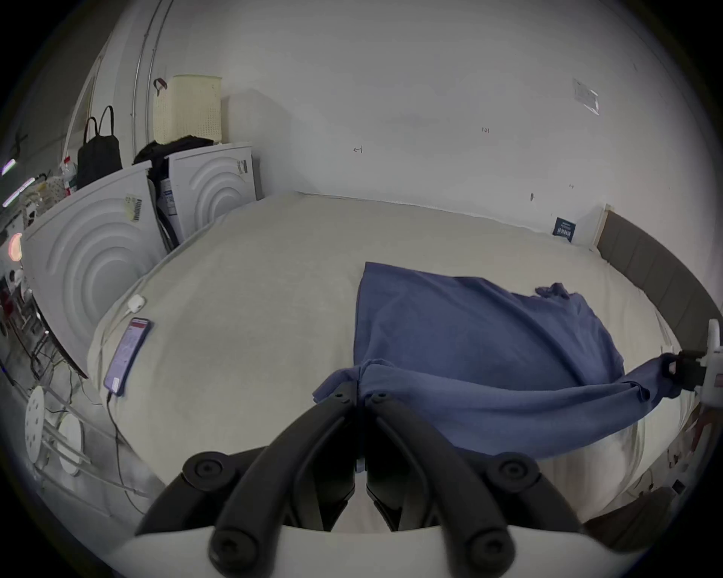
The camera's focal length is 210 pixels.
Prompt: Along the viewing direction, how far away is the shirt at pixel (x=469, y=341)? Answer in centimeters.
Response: approximately 29.8cm

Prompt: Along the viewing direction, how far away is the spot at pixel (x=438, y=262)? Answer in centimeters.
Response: approximately 48.8cm

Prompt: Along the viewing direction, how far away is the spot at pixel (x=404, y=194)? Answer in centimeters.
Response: approximately 105.1cm

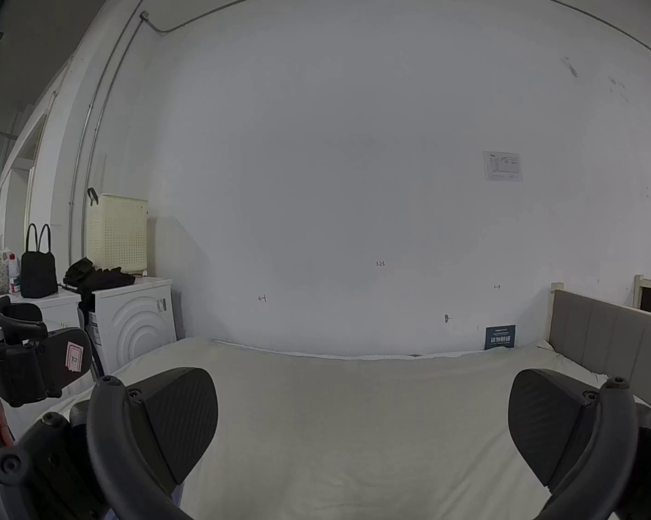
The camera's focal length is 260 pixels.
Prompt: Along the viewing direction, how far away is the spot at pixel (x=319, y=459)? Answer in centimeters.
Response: approximately 55.0cm

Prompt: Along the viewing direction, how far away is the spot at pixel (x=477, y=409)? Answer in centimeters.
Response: approximately 65.3cm

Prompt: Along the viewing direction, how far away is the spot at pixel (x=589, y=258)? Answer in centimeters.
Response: approximately 97.6cm

